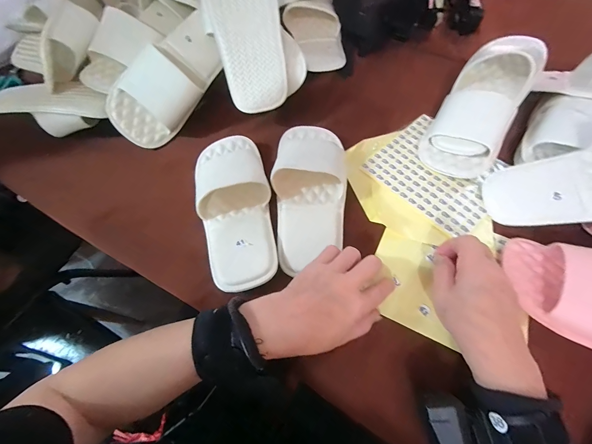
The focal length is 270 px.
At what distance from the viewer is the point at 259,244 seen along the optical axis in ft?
1.050

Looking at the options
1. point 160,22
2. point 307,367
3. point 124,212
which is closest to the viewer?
point 307,367

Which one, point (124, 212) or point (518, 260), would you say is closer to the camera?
point (518, 260)

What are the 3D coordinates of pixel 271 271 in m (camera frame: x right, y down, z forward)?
(-0.027, 0.056, 0.298)

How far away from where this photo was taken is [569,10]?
0.645 meters

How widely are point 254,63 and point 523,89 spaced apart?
380mm

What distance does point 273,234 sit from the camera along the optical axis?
33.5 centimetres

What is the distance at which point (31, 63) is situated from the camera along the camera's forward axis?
1.728 feet

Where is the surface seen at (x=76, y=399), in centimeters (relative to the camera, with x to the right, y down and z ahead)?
(-18.8, 15.3, 22.9)

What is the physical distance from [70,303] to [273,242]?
825mm

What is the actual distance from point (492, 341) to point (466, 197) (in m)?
0.202

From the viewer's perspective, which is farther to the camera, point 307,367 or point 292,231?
point 292,231

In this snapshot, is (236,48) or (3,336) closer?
(236,48)

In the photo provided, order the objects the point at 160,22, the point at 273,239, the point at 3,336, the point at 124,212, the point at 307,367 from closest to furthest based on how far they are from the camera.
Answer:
the point at 307,367, the point at 273,239, the point at 124,212, the point at 160,22, the point at 3,336

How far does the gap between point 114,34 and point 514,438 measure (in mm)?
695

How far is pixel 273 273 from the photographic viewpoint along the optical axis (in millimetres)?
298

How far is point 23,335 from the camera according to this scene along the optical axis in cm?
73.4

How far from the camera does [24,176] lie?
511mm

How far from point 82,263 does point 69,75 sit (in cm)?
104.6

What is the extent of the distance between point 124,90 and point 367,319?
47.1 cm

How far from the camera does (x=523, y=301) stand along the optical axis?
0.927 ft

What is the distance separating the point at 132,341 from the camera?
0.263 m

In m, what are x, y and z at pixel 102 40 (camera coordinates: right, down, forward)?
(-0.308, -0.289, 0.425)
